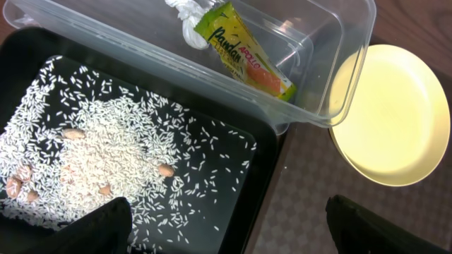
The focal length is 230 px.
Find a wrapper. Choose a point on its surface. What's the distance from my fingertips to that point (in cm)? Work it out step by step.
Where the fingertips would meet: at (224, 208), depth ≈ 9.5 cm
Wrapper: at (243, 49), depth ≈ 24.9 cm
Ahead = object depth - fingertip depth = 24.9 - 9.5 = 15.4 cm
Right of the fingertips ≈ 1.9 cm
Down from the fingertips ≈ -11.9 cm
Straight-line distance = sqrt(ahead^2 + right^2 + down^2) = sqrt(15.4^2 + 1.9^2 + (-11.9)^2) = 19.6 cm
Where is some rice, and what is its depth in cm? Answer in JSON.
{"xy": [134, 155], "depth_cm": 24.8}
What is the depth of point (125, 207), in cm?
9.2
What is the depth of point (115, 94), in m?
0.250
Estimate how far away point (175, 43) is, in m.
0.268
